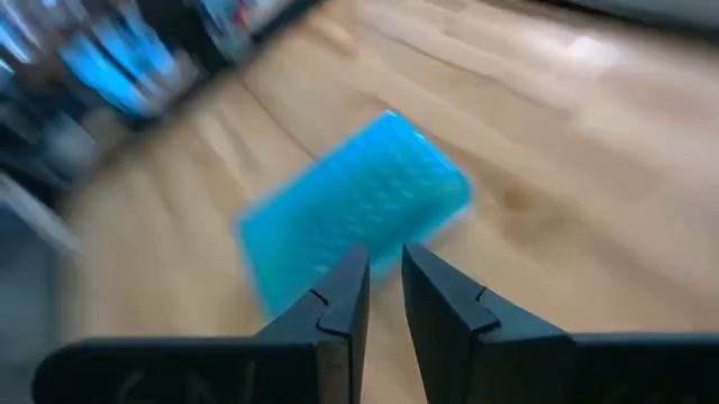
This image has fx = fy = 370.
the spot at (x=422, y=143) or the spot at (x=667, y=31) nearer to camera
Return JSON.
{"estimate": "spot at (x=422, y=143)"}
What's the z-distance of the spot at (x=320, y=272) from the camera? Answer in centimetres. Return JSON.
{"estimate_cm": 29.2}
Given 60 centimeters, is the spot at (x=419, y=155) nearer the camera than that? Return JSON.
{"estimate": true}
